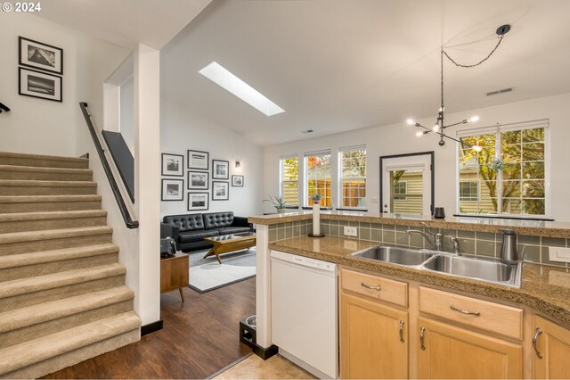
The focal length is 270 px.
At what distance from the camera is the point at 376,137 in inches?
231

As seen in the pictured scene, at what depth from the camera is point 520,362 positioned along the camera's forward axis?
44.3 inches

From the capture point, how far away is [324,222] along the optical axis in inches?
98.6

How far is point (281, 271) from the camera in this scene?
2.01 metres

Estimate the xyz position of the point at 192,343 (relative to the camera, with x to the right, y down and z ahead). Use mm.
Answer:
(-792, 1321, 2285)

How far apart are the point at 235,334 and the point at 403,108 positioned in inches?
183

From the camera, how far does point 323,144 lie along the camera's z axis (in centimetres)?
686

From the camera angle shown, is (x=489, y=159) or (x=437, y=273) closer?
(x=437, y=273)

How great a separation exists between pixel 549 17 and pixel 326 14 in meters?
2.30

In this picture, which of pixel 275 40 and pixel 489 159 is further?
pixel 489 159

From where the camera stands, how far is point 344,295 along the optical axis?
1688 millimetres

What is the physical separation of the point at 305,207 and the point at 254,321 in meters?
4.95

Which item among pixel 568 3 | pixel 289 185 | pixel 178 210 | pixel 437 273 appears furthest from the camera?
pixel 289 185

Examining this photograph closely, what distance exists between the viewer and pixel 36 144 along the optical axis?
4410 mm

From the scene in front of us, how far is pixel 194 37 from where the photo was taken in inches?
162

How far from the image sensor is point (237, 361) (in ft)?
6.70

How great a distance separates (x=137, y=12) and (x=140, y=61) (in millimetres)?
498

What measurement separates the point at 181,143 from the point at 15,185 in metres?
3.60

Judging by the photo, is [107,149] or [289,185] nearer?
[107,149]

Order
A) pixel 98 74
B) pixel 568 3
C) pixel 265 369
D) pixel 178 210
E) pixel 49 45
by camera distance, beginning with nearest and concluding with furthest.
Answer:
pixel 265 369, pixel 568 3, pixel 98 74, pixel 49 45, pixel 178 210

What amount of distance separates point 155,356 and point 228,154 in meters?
5.73

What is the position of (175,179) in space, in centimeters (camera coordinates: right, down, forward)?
(-254, -24, 620)

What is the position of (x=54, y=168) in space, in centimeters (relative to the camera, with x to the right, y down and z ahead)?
(-310, -29, 357)
